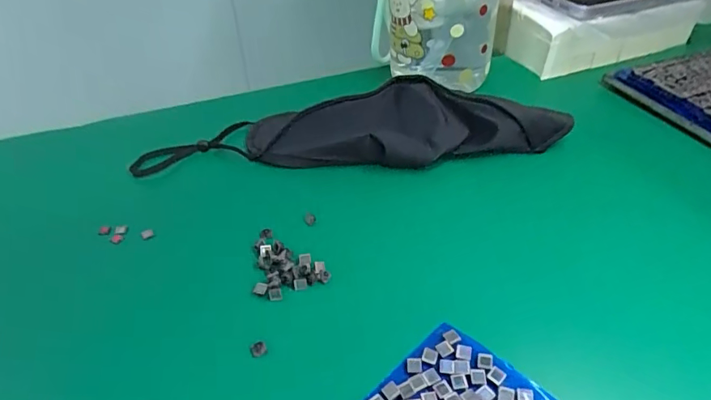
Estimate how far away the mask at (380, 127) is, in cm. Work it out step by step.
Opposite edges: (148, 152), (558, 140)
Actual span: about 27.5 cm
Span in the image = sqrt((558 - 148)^2 + (152 - 140)^2) = 410 px
Focal length: about 470 px
Depth = focal length * actual span / span in the image = 470 * 27.5 / 410 = 31.5 cm
